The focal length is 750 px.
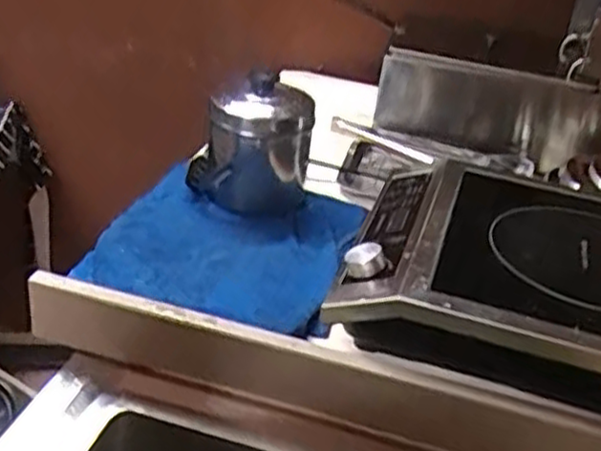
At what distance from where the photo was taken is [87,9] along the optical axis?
62.58 inches

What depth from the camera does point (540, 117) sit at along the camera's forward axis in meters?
1.39

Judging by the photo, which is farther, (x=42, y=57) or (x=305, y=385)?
(x=42, y=57)

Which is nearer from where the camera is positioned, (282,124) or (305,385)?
(305,385)

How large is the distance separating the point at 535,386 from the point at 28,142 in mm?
1286

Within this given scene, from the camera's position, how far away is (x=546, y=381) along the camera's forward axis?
705 mm

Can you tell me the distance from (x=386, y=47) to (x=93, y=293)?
2.649 ft

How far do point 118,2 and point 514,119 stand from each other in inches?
33.47

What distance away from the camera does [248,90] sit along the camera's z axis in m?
1.02

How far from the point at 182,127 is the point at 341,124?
18.17 inches

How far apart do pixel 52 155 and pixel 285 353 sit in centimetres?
114.8

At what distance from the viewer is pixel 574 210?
2.964ft

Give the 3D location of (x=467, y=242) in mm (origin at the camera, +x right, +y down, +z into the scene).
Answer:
(206, 21, 912)

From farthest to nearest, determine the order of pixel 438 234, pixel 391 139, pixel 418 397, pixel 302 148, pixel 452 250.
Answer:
pixel 391 139 > pixel 302 148 > pixel 452 250 > pixel 438 234 > pixel 418 397

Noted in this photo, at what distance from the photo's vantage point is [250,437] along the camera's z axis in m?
0.72

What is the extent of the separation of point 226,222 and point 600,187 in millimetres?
525

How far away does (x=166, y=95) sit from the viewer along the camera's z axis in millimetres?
1615

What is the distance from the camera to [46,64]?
64.92 inches

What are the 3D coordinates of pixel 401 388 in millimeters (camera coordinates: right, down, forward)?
(93, 150, 686)

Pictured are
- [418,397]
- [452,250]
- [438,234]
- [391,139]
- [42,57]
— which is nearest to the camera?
[418,397]

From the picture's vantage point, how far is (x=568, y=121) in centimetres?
132.5

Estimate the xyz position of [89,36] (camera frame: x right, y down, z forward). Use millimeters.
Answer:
(-452, -404, 1609)

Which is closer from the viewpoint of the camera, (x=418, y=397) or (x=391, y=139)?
(x=418, y=397)
